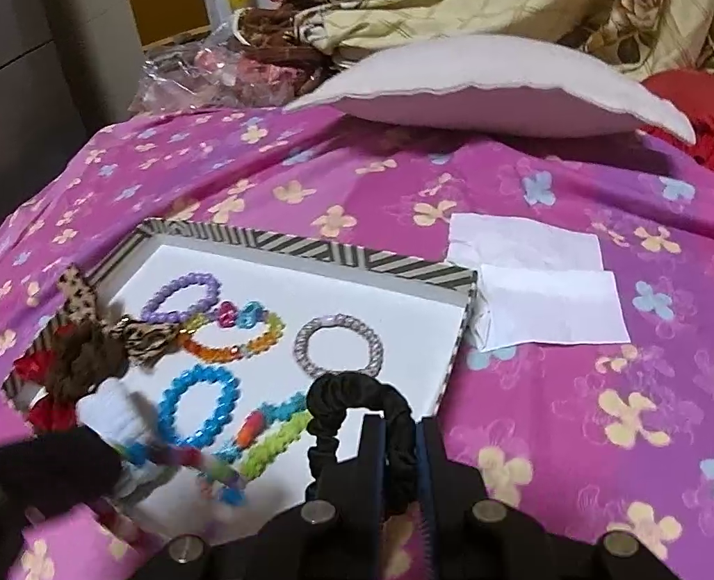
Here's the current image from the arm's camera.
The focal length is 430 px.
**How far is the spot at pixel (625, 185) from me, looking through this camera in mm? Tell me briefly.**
I'd say 344 mm.

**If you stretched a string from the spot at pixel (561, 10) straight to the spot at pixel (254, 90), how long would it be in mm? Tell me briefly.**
I get 607 mm.

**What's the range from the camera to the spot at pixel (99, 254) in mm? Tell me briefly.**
It's about 420 mm away.

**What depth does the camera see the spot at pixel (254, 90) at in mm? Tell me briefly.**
That's 790 mm.

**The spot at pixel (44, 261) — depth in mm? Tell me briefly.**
Around 471 mm.

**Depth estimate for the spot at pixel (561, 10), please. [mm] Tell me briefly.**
Close to 560 mm.

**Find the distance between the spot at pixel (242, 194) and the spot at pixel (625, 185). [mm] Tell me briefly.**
Roughly 391 mm.

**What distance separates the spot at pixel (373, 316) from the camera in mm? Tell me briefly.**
Looks like 299 mm.

